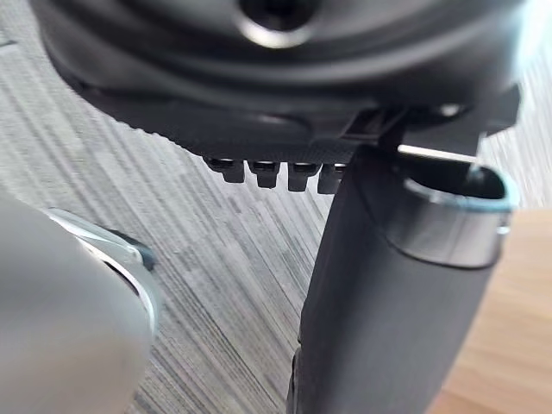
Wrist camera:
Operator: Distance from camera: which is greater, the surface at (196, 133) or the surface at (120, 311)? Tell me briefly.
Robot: The surface at (120, 311).
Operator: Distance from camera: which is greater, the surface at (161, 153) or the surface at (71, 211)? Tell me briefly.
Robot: The surface at (161, 153).
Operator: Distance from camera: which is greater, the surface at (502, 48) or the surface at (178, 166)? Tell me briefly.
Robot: The surface at (178, 166).
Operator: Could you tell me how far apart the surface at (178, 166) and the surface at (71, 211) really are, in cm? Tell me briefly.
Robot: Looks like 21.3cm.
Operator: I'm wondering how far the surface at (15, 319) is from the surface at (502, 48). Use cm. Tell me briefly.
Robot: The distance is about 17.9cm.
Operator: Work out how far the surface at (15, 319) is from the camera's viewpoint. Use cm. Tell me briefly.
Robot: Roughly 10.9cm from the viewpoint.
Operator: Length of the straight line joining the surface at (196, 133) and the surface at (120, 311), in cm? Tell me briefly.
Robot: Around 16.9cm.
